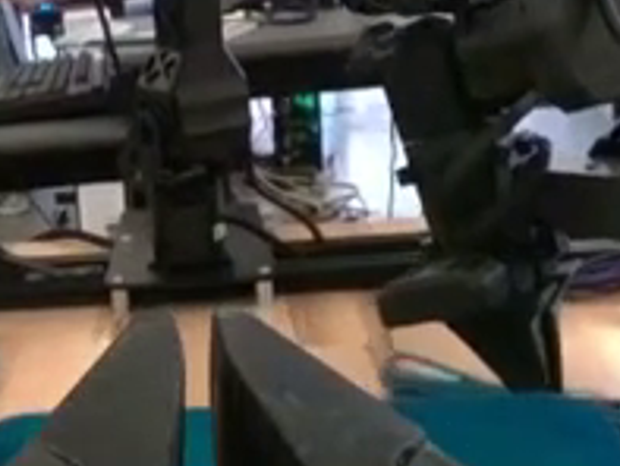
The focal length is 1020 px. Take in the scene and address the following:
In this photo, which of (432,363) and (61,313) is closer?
(432,363)

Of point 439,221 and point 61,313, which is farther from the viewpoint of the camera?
point 61,313

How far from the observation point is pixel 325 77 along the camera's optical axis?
3.776ft

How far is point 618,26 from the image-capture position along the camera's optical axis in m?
0.479

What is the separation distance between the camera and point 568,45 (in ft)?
1.546

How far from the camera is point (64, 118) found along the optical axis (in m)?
1.099

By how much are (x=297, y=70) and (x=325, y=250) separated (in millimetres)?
355

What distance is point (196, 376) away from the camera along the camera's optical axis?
3.44 inches

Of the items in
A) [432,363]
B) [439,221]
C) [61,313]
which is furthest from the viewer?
[61,313]

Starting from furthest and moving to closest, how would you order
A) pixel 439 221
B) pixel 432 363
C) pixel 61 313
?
pixel 61 313 → pixel 432 363 → pixel 439 221

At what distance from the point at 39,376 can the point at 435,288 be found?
0.935 ft

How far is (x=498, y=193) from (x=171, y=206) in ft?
0.991

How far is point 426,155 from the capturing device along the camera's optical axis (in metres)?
0.534

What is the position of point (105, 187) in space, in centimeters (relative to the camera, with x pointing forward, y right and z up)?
(105.9, -21.6, 4.8)

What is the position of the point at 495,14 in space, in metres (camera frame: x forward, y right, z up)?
(0.499, 0.084, 0.103)

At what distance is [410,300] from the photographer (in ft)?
1.627

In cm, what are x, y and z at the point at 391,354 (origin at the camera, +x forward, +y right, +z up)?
(67.8, 4.8, -7.6)

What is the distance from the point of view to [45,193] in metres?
1.051

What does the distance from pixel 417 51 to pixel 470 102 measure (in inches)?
1.41

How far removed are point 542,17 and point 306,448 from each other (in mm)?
428

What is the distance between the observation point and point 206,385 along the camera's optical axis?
0.092 metres

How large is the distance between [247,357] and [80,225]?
97.6cm
